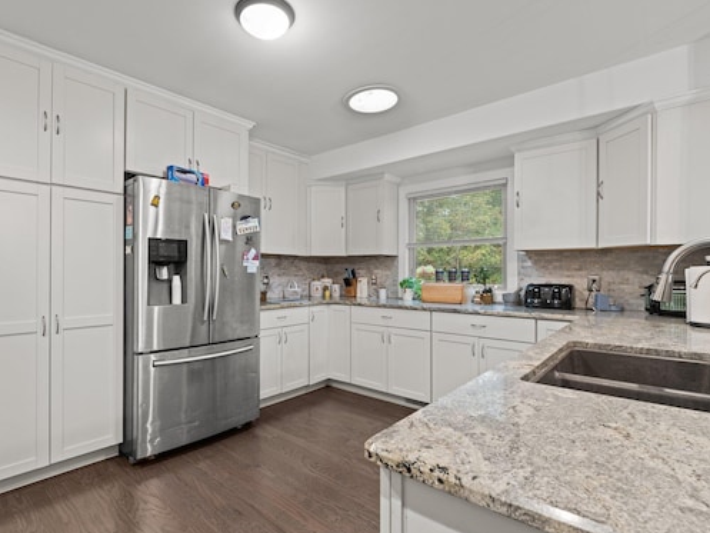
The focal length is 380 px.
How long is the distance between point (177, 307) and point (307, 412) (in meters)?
1.47

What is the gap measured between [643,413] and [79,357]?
8.62ft

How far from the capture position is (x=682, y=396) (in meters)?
1.19

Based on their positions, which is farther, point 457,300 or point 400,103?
point 457,300

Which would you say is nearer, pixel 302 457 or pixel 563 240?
pixel 302 457

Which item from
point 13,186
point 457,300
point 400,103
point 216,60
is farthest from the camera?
point 457,300

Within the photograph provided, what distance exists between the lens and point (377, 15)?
6.40 ft

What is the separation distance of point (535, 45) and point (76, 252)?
2939mm

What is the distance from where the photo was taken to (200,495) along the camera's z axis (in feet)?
6.30

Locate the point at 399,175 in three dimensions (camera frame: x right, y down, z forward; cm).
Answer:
(45, -97, 407)

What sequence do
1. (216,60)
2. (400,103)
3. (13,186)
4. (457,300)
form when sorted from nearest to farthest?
(13,186) → (216,60) → (400,103) → (457,300)

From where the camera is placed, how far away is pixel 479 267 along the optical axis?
12.3 feet

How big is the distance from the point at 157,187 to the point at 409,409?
2641 mm

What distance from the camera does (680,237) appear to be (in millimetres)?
2400

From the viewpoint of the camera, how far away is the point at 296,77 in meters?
2.52

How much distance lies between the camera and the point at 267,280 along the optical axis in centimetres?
397

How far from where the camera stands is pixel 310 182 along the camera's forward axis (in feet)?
13.6

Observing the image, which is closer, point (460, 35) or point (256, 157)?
point (460, 35)

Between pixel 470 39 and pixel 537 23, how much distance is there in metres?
0.33

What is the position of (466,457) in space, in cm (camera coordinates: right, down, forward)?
(18, 31, 61)

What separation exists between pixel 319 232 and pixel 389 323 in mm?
1353

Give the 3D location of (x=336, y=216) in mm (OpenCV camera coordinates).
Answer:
(-224, -554, 4207)

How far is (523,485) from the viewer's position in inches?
20.9
